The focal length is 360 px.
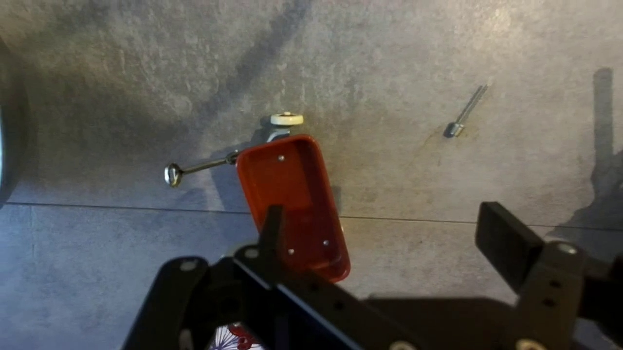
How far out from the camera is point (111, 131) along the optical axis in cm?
23.9

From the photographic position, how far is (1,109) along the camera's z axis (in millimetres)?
165

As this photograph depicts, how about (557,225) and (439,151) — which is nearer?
(439,151)

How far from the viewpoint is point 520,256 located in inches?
5.03

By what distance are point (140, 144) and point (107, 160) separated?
0.085ft

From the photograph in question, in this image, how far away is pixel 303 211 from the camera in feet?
0.76

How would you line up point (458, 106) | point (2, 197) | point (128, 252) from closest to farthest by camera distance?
point (2, 197)
point (458, 106)
point (128, 252)

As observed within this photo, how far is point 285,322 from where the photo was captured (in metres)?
0.10

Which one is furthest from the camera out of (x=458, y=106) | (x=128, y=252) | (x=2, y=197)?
(x=128, y=252)

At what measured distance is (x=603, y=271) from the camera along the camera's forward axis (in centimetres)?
11.1

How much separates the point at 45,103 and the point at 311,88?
0.17 metres

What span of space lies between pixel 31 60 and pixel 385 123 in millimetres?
229

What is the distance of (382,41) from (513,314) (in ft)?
0.63

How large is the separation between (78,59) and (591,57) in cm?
33.3

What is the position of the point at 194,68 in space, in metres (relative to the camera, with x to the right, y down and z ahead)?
(-0.076, -0.070, 0.229)

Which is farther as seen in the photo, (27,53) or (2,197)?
(27,53)

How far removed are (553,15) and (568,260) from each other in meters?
0.19

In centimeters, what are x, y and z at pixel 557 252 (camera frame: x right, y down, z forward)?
(7.7, 2.4, 11.3)

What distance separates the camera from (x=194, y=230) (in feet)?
0.86

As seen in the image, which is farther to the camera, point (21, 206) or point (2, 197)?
point (21, 206)

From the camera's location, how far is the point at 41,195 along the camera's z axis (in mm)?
250

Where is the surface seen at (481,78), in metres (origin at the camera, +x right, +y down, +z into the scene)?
(0.112, -0.066, 0.238)

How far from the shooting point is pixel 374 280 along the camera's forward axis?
0.919ft
